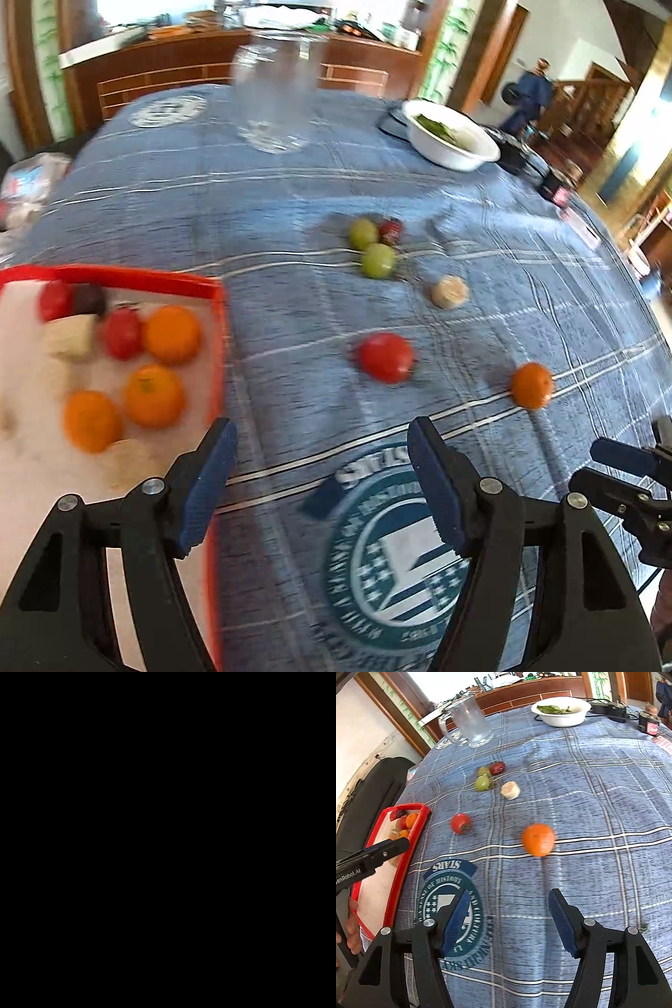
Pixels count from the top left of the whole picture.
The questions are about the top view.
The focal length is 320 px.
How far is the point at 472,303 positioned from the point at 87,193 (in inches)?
15.85

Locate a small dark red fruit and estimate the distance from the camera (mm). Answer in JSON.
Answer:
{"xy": [391, 232], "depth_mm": 262}

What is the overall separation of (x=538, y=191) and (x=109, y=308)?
0.638 meters

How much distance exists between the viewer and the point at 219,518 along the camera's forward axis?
145mm

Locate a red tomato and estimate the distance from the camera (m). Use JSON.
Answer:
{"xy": [386, 357], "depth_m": 0.191}

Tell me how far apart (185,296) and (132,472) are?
119mm

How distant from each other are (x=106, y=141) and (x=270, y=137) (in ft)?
0.784

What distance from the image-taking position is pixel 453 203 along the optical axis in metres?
0.303

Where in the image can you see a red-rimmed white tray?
(212, 330)

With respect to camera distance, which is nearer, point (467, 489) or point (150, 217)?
point (467, 489)

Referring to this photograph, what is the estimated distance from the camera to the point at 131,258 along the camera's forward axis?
8.22 inches

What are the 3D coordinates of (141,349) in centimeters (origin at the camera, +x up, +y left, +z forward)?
(-0.8, 11.6, 16.6)

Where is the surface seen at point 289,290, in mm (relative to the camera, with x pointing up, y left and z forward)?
(33, 34, 226)

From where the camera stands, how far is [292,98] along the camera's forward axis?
272 mm

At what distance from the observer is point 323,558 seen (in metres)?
0.144

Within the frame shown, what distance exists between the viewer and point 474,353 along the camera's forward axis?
0.232m

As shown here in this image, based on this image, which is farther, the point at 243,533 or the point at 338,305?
the point at 338,305

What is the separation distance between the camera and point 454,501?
7.0cm

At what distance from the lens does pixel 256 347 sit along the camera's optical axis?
0.199 meters

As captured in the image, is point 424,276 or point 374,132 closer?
point 424,276
